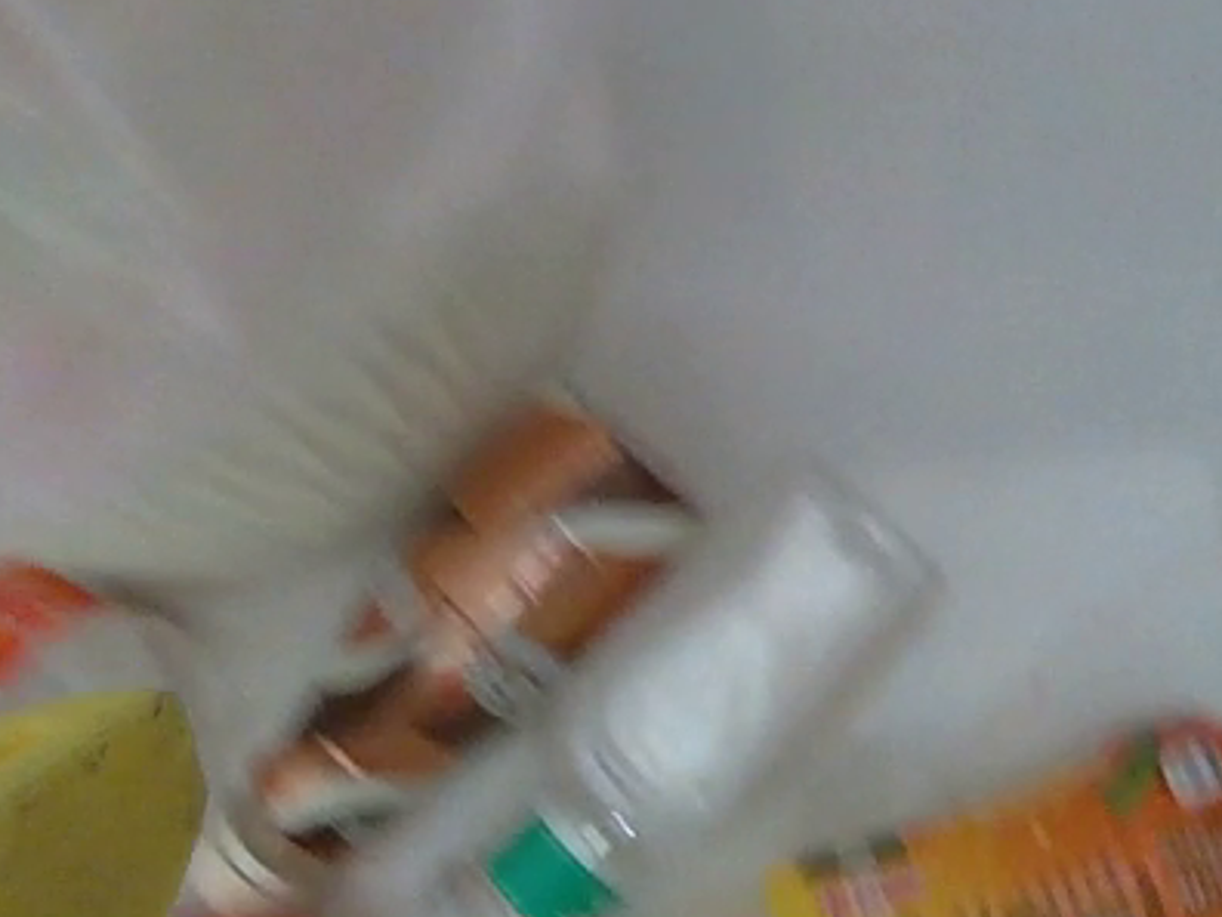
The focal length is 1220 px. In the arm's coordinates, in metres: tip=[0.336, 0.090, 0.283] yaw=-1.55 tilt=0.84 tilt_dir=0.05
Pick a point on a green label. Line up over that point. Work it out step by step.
Green label: pixel (541, 878)
Spot straight below the gripper: (824, 784)
Gap right in the picture ≈ -0.069 m
Gap up in the picture ≈ -0.023 m
Picture right, in the arm's axes = (cos(yaw), sin(yaw)) = (cos(-1.55), sin(-1.55)) = (0.021, -1.000)
Picture up, in the arm's axes = (-sin(yaw), cos(yaw)) = (1.000, 0.021)
Move = gap right × picture right + gap up × picture up = -0.069 × (0.021, -1.000) + (-0.023) × (1.000, 0.021) = (-0.024, 0.069) m
Target = tip + move = (0.336, 0.090) + (-0.024, 0.069) = (0.312, 0.159) m
Length of the move = √((-0.024)² + 0.069²) = 0.073 m
Already lined up (within 0.02 m)? 0.073 ≥ 0.02, so no
